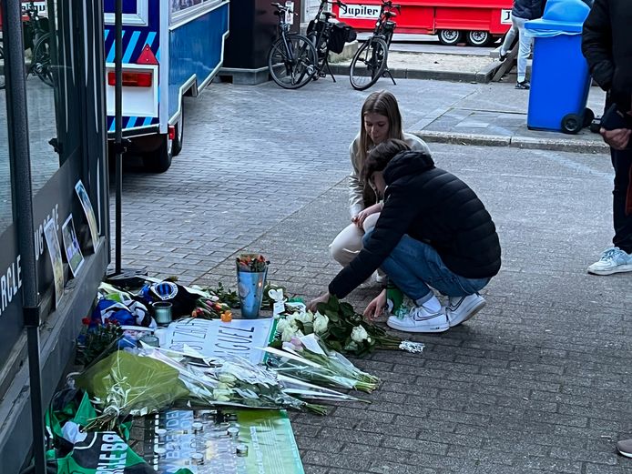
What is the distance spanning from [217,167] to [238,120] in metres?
2.71

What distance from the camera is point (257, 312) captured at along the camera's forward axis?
15.9 ft

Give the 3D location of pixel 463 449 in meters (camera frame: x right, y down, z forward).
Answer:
(0.55, 0.80, 3.61)

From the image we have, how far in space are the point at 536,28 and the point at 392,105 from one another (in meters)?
6.15

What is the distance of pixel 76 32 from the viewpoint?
435 cm

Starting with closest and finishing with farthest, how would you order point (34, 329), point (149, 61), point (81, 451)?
point (34, 329), point (81, 451), point (149, 61)

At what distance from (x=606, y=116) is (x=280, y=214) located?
8.52ft

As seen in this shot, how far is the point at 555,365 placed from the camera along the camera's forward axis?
451 centimetres

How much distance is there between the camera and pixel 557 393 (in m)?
4.18

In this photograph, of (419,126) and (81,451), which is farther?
(419,126)

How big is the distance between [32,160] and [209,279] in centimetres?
217

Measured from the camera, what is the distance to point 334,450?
11.7 feet

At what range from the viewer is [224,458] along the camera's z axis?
11.1 ft

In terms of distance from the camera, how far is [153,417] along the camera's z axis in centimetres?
367

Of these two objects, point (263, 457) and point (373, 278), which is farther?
point (373, 278)

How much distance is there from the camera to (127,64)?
741 cm

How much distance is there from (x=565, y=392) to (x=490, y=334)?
750 millimetres

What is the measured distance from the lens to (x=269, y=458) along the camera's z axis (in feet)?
11.2

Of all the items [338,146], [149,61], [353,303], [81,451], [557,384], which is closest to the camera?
[81,451]

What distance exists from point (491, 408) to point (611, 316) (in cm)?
153

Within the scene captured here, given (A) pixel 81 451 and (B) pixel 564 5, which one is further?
(B) pixel 564 5

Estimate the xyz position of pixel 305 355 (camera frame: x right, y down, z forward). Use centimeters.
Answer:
(-5, 52, 421)

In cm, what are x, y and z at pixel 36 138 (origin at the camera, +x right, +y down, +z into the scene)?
(-106, -37, 363)
